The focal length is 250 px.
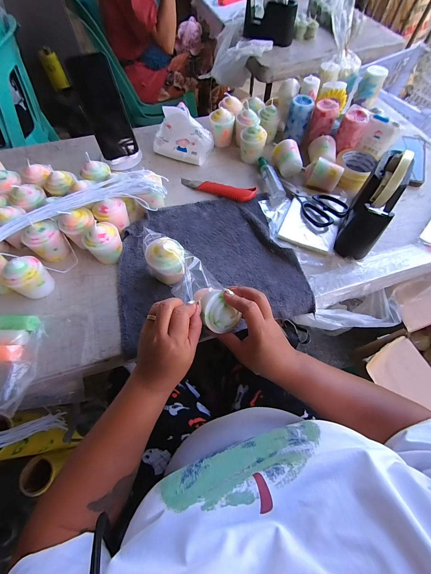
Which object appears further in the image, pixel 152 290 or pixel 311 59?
pixel 311 59

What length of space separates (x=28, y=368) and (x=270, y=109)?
0.70 meters

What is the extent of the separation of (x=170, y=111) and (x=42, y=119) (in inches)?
40.43

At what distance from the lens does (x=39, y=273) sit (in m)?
0.38

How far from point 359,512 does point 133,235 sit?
47.2cm

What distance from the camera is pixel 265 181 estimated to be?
0.54 m

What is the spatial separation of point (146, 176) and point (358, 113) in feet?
1.55

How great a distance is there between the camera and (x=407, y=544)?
16.0cm

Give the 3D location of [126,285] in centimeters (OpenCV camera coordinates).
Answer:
(-15.4, -0.2, 42.3)

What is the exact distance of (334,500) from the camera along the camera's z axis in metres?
0.20

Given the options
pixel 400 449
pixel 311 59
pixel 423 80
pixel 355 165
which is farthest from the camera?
pixel 423 80

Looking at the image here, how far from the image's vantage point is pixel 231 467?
235mm

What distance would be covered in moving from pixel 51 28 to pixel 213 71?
1166 millimetres

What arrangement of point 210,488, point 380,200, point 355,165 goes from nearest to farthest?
1. point 210,488
2. point 380,200
3. point 355,165

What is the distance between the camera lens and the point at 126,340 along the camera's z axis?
373 millimetres

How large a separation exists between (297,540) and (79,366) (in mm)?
328

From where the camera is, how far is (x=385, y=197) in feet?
1.31

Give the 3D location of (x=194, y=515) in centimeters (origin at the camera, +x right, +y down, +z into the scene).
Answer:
(-1.7, 18.1, 19.4)

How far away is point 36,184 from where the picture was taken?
472mm

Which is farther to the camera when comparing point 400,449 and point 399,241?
point 399,241

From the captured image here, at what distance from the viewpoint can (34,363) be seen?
362 mm

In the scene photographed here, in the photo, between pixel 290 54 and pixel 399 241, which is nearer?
pixel 399 241

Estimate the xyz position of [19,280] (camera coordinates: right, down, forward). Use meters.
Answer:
(-0.292, -0.009, 0.368)
